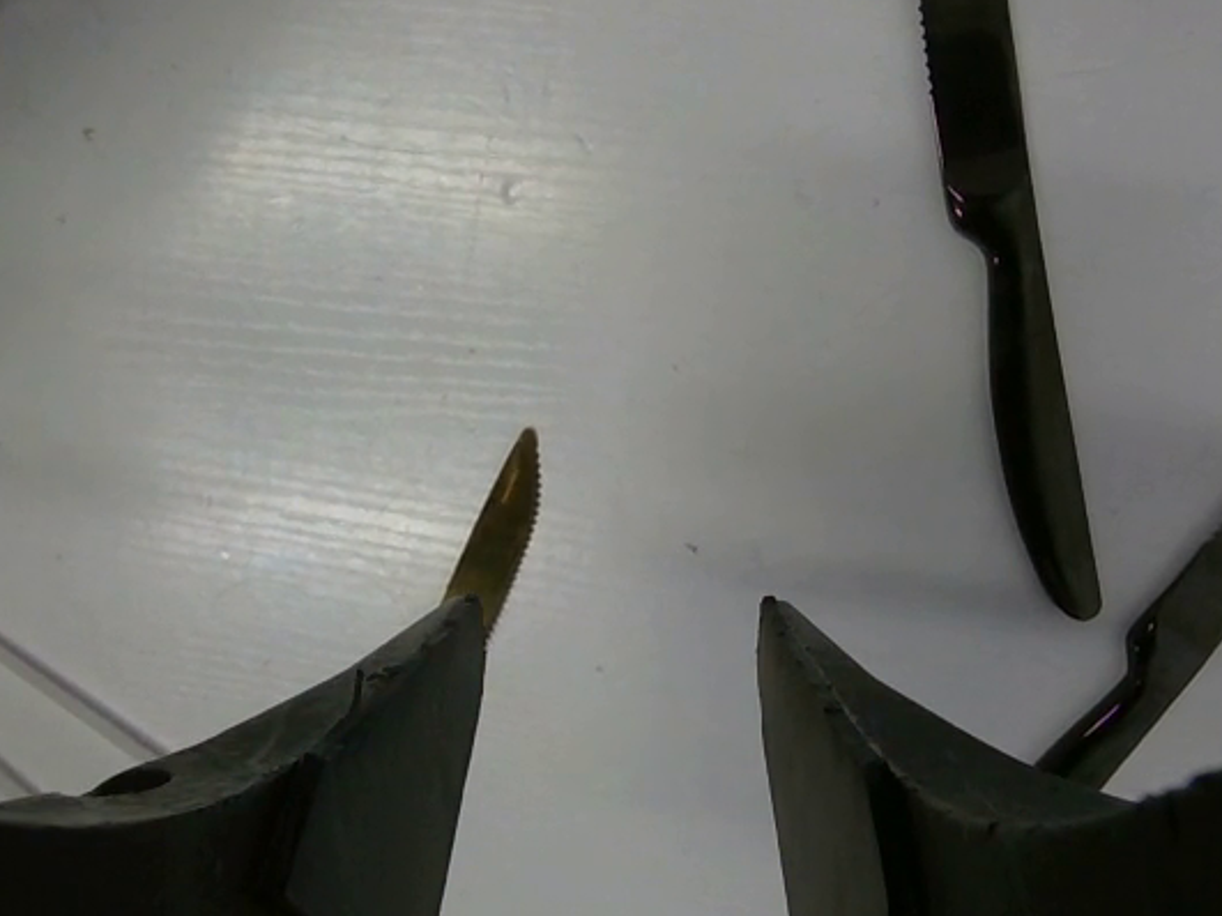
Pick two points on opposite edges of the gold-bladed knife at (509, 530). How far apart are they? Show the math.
True size ≈ 1.4 cm
Endpoints: (479, 517), (529, 539)
Size in pixels = √((529 - 479)² + (539 - 517)²) = 55 px
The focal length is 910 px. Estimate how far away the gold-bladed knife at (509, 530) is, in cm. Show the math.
Depth = focal length · true size / size in pixels = 910 · 1.4 / 55 = 23.2 cm
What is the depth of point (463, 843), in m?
0.257
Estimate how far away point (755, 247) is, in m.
0.218
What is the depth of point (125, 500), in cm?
24.3
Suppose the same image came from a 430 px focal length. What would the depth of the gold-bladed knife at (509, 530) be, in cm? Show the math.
Depth = focal length · true size / size in pixels = 430 · 1.4 / 55 = 10.9 cm
